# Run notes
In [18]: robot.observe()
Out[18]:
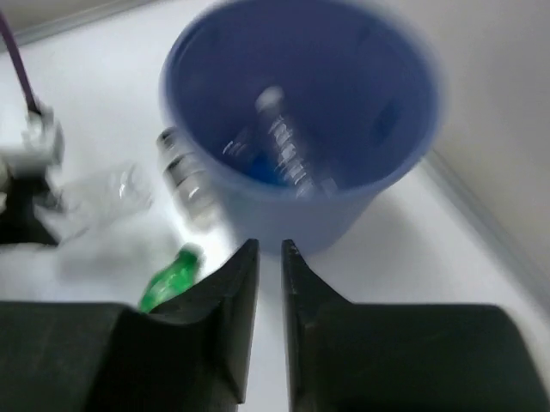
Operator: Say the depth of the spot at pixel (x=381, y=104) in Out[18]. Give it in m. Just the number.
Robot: 0.404
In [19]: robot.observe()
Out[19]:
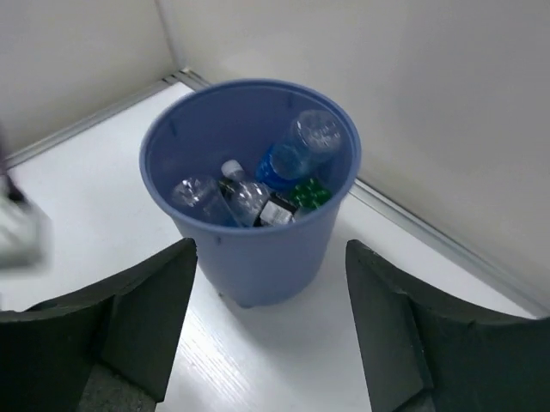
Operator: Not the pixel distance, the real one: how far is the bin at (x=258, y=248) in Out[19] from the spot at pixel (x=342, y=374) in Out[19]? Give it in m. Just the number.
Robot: 0.267
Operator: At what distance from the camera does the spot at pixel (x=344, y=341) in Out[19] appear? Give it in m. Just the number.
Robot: 0.506
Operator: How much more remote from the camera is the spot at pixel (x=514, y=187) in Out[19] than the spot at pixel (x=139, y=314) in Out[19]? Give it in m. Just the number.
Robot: 0.388
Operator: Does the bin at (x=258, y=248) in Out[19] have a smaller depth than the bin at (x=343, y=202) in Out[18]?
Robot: no
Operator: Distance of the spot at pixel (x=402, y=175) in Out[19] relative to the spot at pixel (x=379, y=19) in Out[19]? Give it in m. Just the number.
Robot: 0.268
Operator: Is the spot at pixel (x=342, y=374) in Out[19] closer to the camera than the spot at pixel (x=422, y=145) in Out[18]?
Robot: no
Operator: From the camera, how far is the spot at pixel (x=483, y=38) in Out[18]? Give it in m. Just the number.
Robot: 0.436
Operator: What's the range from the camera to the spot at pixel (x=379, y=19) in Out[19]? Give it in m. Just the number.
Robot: 0.481
